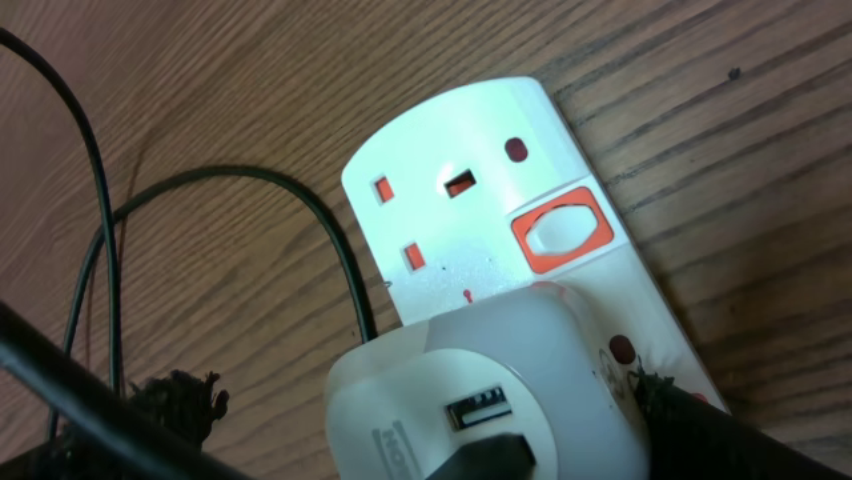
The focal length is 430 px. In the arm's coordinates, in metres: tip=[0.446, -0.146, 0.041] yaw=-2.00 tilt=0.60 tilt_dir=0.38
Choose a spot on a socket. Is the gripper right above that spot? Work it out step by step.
Socket: at (458, 219)
Going straight down, the gripper lands at: (421, 396)
Offset right in the picture ≈ -0.002 m
Offset up in the picture ≈ 0.040 m
Picture right, in the arm's axes = (cos(yaw), sin(yaw)) = (cos(-2.00), sin(-2.00)) = (-0.416, -0.909)
Picture up, in the arm's axes = (-sin(yaw), cos(yaw)) = (0.909, -0.416)
Move = offset right · picture right + offset up · picture up = -0.002 · (-0.416, -0.909) + 0.040 · (0.909, -0.416) = (0.037, -0.015) m
Target = tip + move = (0.446, -0.146) + (0.037, -0.015) = (0.483, -0.161) m
Length of the move = √(0.037² + (-0.015)²) = 0.040 m
Lined up (within 0.02 m)? 0.040 ≥ 0.02, so no
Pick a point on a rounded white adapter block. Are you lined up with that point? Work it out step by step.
Rounded white adapter block: at (465, 380)
Going straight down, the gripper lands at: (421, 396)
Offset right in the picture ≈ 0.014 m
Offset up in the picture ≈ 0.008 m
Picture right, in the arm's axes = (cos(yaw), sin(yaw)) = (cos(-2.00), sin(-2.00)) = (-0.416, -0.909)
Picture up, in the arm's axes = (-sin(yaw), cos(yaw)) = (0.909, -0.416)
Move = offset right · picture right + offset up · picture up = 0.014 · (-0.416, -0.909) + 0.008 · (0.909, -0.416) = (0.001, -0.016) m
Target = tip + move = (0.446, -0.146) + (0.001, -0.016) = (0.447, -0.162) m
Length of the move = √(0.001² + (-0.016)²) = 0.016 m
Lined up (within 0.02 m)? 0.016 < 0.02, so yes
